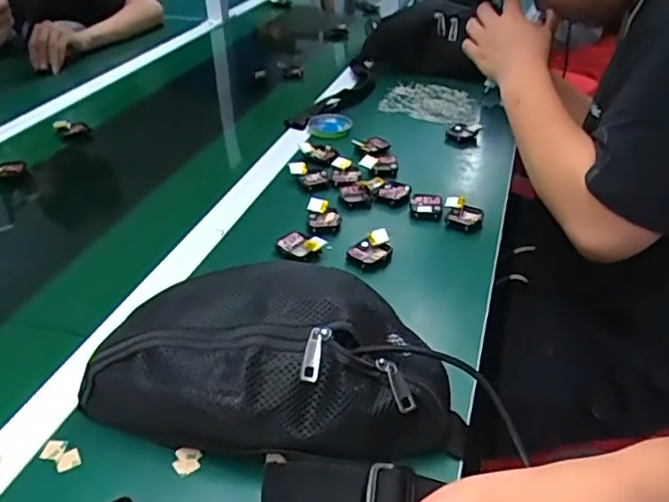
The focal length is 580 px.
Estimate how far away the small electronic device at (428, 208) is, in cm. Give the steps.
Opposite edges: (409, 207), (443, 207)
True size ≈ 4.1 cm
Apparent size = 443 - 409 = 34 px
Depth = focal length * true size / apparent size = 580 * 4.1 / 34 = 69.9 cm
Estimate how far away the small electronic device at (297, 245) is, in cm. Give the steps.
Opposite edges: (276, 241), (321, 252)
True size ≈ 4.9 cm
Apparent size = sqrt((321 - 276)^2 + (252 - 241)^2) = 46 px
Depth = focal length * true size / apparent size = 580 * 4.9 / 46 = 61.8 cm
